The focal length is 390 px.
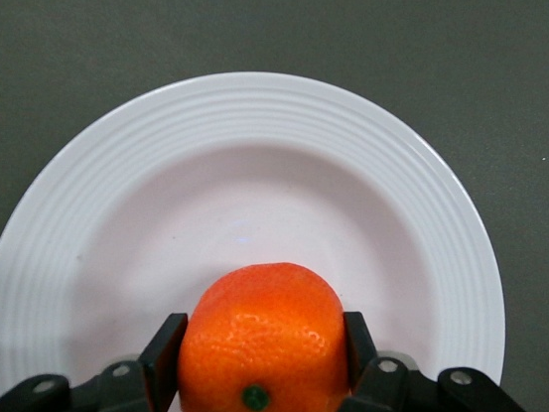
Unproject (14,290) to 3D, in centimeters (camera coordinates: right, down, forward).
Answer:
(-10.5, 3.4, 15.9)

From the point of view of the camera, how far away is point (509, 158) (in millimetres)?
208

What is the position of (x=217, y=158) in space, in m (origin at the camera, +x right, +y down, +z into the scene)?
(-0.026, -0.022, 0.176)

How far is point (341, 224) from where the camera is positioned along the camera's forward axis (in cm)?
18.7

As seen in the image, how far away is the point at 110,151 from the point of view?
16.6cm

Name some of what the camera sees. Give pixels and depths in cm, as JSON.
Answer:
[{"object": "orange", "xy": [260, 348], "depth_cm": 12.3}]

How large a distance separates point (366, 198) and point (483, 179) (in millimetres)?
78

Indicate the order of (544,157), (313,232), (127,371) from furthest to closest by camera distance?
(544,157) > (313,232) > (127,371)

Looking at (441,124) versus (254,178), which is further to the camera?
(441,124)

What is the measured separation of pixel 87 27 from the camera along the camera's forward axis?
0.200 m

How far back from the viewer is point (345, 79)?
0.205 meters

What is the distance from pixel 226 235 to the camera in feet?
0.616

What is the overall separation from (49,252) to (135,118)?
6.6 cm

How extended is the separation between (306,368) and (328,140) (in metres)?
0.097

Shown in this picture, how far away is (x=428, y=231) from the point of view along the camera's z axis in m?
0.173

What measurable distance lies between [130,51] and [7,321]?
13.7 cm

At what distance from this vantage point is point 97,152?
0.165 metres
